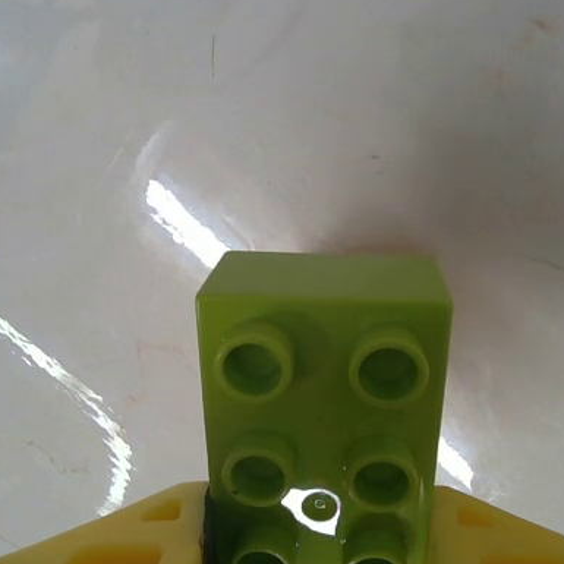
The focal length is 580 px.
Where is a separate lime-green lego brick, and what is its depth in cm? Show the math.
Location: (324, 347)
Edges: (208, 455), (435, 455)
Apparent span = 435 − 208 = 227 px
Actual span ≈ 3.1 cm
Depth = focal length × actual span / apparent span = 580 × 3.1 / 227 = 7.9 cm
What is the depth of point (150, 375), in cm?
15.9
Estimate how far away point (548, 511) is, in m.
0.144
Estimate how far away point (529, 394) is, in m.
0.133
